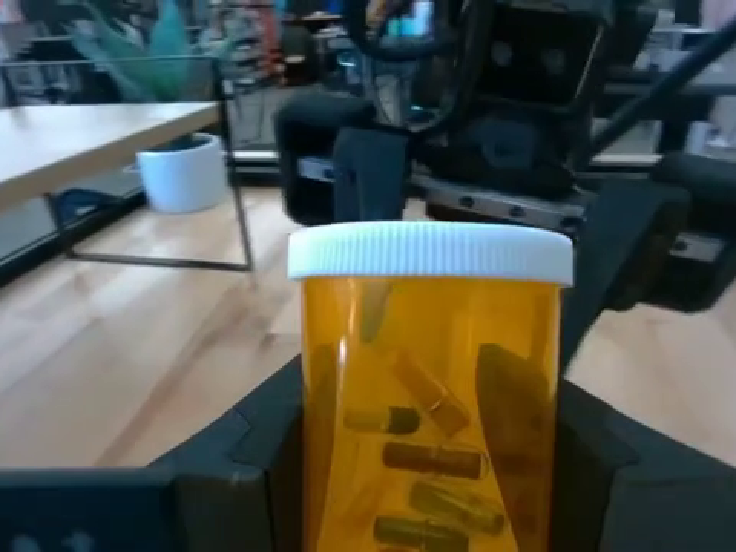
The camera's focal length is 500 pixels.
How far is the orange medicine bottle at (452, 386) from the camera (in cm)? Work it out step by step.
True size ≈ 3.8 cm
Edges: (304, 386), (557, 386)
Apparent size = 557 - 304 = 253 px
Distance = focal length * true size / apparent size = 500 * 3.8 / 253 = 7.5 cm
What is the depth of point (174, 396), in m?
0.302
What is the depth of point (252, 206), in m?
0.597
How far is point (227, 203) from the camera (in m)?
0.610
